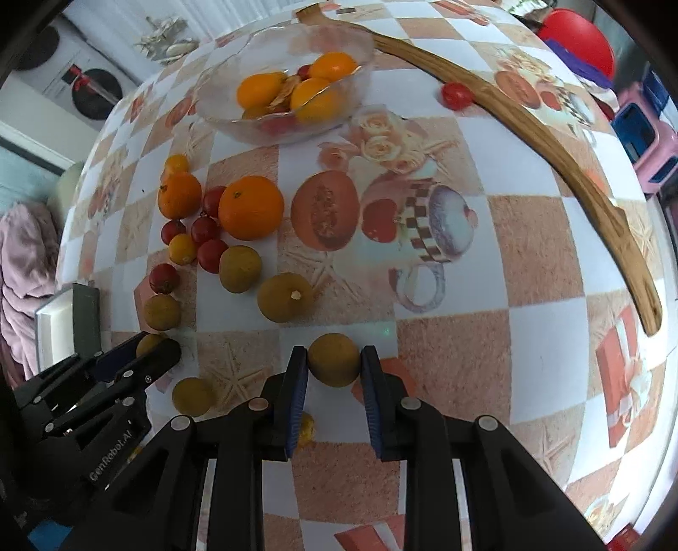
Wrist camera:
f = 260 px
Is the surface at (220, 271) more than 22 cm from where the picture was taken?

no

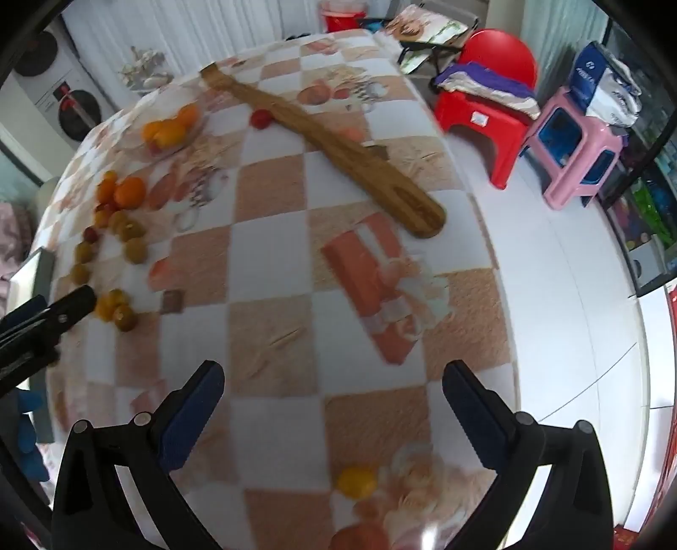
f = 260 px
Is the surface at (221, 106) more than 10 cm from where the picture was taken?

yes

